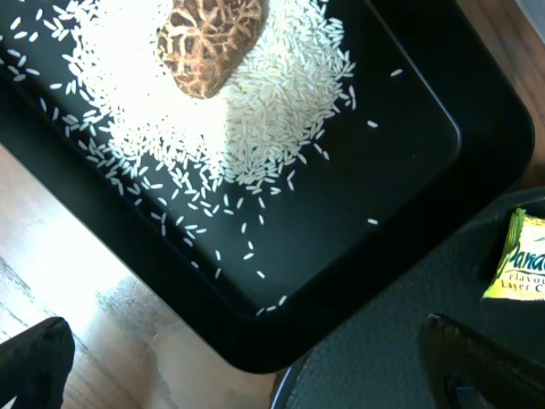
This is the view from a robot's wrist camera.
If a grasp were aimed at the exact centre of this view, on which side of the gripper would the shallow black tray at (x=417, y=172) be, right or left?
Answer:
right
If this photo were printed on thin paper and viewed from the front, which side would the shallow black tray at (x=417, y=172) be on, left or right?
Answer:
right
